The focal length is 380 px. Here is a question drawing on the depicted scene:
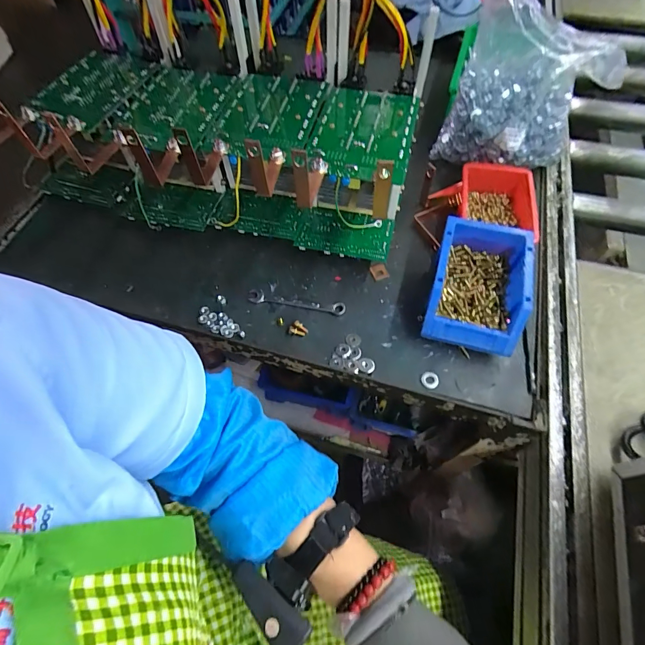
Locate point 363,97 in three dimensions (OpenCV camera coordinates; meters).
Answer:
(0.054, -0.295, 0.498)

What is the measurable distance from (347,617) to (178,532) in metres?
0.141

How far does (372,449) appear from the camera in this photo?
2.605ft

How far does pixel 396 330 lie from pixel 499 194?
285 millimetres

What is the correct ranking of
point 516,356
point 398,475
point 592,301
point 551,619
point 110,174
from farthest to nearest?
1. point 398,475
2. point 110,174
3. point 592,301
4. point 516,356
5. point 551,619

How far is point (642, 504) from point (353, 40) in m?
0.620

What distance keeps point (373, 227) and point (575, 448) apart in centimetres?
35.4

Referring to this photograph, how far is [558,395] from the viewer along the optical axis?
450 mm

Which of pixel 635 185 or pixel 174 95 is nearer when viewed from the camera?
pixel 174 95

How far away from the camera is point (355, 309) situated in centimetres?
50.5

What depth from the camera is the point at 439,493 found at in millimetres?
1003

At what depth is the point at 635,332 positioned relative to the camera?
0.486 metres

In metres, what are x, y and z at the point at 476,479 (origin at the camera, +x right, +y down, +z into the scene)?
(0.399, 0.406, 0.984)

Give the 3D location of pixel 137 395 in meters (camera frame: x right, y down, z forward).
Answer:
(-0.119, 0.048, 0.246)

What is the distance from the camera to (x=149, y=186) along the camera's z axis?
0.561 meters

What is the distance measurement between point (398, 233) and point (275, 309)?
0.216 meters

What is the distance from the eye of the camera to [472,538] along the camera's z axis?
92.1 centimetres

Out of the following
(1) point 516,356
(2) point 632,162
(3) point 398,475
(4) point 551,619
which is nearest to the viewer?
(4) point 551,619

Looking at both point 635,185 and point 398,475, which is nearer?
point 635,185

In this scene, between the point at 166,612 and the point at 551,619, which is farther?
the point at 551,619

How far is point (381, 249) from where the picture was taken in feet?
1.624

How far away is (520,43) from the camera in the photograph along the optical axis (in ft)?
1.635

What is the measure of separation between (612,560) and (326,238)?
458 mm
